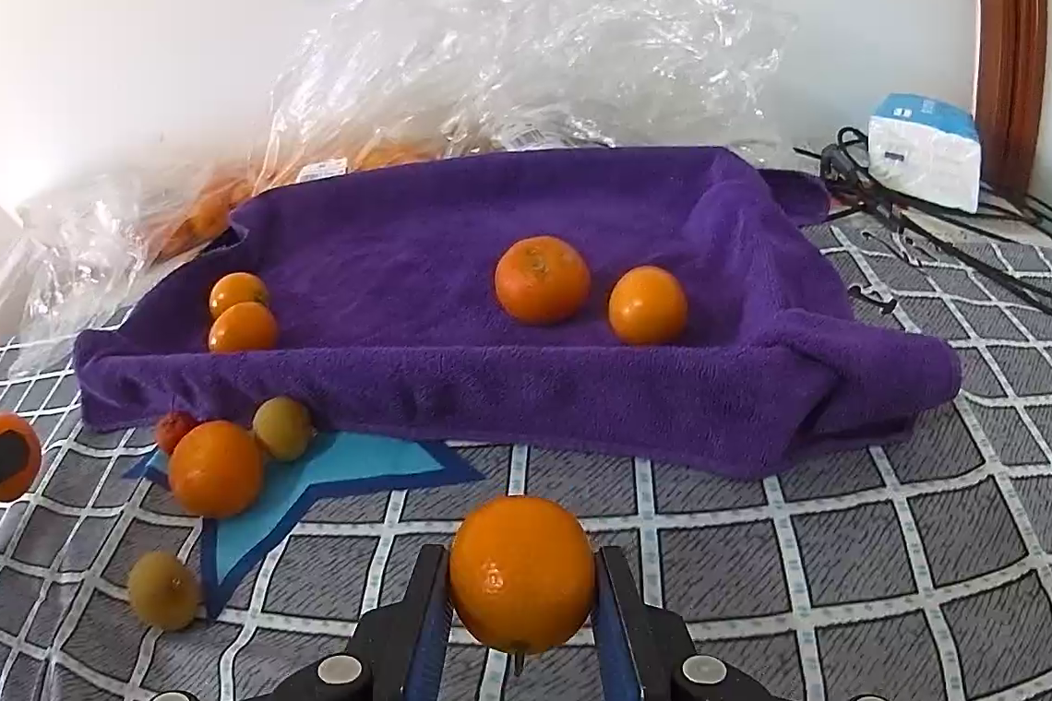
[request] I'm about to grab the big mandarin at (x=522, y=578). How wide is it? No need to be exact.
[reply] Roughly 3 cm.
[request] What distance separates the blue-and-white tissue pack at (x=923, y=141) from the big mandarin at (x=522, y=578)? No need to be exact.
[reply] Roughly 40 cm.
[request] Which has the larger depth value, the big mandarin at (x=522, y=578) or the blue-and-white tissue pack?
[reply] The blue-and-white tissue pack.
[request] I need the actual distance from the egg-shaped orange fruit at (x=245, y=328) to the grey checked cloth at (x=933, y=574), not the on-screen one. No need to be exact.
[reply] Roughly 29 cm.
